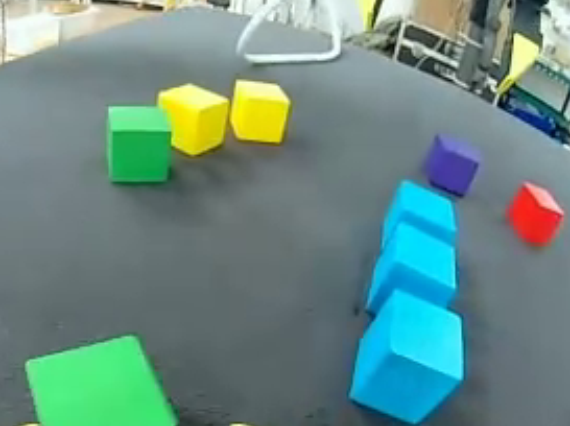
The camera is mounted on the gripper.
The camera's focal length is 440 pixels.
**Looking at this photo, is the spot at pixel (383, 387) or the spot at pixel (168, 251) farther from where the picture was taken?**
The spot at pixel (168, 251)

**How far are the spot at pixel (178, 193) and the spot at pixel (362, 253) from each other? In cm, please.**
9.6 cm

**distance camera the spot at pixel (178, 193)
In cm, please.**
21.6 cm

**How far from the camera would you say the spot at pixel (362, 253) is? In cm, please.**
21.7 cm

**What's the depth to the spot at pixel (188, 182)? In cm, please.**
22.6 cm

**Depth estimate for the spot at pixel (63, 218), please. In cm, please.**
17.9 cm

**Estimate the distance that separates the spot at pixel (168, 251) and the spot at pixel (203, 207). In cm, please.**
3.7 cm

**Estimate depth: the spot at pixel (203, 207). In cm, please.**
21.1 cm

